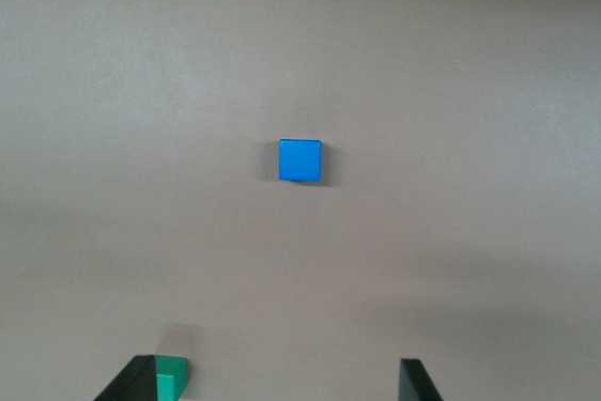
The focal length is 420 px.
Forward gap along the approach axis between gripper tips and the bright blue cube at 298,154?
35.0 cm.

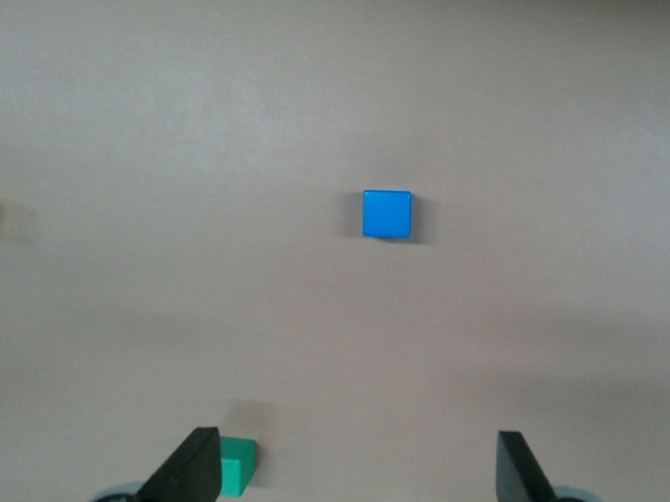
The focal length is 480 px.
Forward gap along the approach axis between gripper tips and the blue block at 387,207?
34.8 cm.

